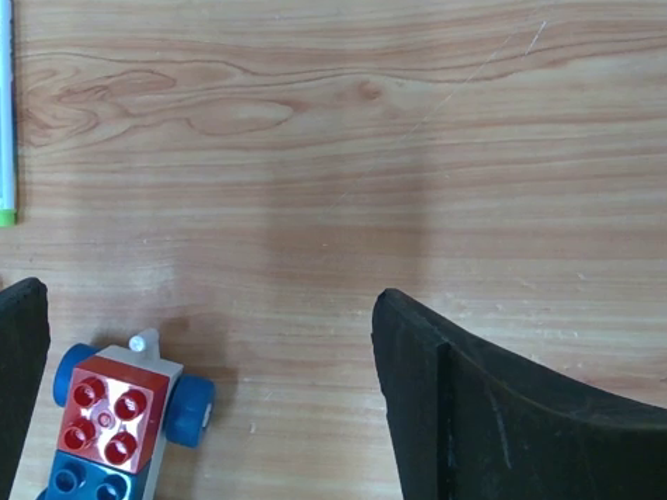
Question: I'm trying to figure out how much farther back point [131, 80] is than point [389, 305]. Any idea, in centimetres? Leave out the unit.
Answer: 11.0

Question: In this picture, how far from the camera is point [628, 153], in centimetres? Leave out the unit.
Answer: 24.5

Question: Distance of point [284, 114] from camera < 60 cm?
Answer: yep

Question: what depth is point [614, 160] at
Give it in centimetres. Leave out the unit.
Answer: 24.5

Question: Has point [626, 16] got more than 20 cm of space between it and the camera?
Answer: yep

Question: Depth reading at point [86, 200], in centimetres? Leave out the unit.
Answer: 24.8

